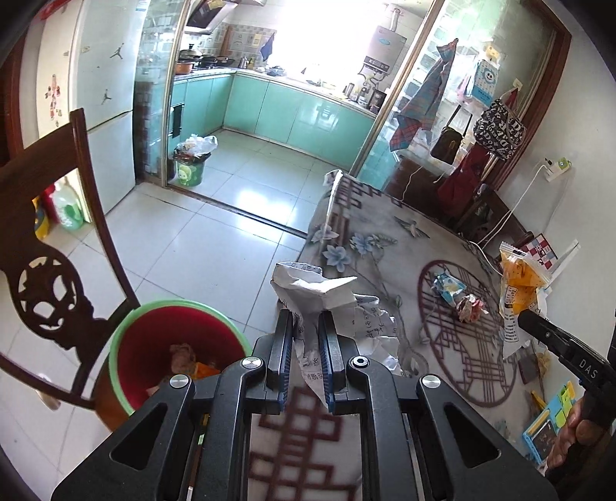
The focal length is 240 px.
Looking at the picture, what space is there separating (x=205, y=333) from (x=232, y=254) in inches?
37.23

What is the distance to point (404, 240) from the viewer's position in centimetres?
58.6

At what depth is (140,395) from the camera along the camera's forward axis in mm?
283

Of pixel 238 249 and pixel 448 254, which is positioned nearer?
pixel 448 254

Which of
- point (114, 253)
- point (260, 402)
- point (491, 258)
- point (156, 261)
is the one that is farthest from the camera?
point (156, 261)

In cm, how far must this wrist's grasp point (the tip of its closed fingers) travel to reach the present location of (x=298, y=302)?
2.6

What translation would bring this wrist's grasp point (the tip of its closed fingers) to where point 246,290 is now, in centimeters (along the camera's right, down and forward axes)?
(-29.4, 15.9, 106.7)

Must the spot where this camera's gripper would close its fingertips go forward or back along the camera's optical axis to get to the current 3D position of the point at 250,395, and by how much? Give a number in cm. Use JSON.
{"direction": "back", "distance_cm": 6.6}

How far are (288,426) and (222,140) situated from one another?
8.672ft

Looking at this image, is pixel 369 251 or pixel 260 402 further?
pixel 369 251

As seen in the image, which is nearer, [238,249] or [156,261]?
[156,261]

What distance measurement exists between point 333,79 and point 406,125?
202.1 centimetres

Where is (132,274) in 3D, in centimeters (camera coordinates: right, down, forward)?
(-90.0, 11.1, 100.6)

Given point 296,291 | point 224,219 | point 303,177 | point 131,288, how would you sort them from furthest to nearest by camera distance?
point 303,177, point 224,219, point 131,288, point 296,291

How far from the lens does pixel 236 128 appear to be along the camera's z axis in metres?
2.488

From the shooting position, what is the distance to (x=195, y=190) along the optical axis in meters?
1.583

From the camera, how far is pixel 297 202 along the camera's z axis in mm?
1871

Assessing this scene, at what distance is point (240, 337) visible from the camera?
35.7 centimetres

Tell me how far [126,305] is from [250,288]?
752 mm

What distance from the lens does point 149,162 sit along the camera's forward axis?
1.409 metres

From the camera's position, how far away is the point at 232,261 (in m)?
1.287

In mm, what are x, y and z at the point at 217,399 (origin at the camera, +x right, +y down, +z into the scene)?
(-26, 43, 57)

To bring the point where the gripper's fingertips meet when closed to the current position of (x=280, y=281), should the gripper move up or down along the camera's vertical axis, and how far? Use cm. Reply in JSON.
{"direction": "up", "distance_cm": 2.1}

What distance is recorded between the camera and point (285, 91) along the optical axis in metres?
2.113

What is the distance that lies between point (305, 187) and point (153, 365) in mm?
1909

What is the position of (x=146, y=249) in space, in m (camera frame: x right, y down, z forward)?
(-0.890, -0.018, 1.128)

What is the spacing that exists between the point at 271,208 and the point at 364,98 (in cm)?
192.6
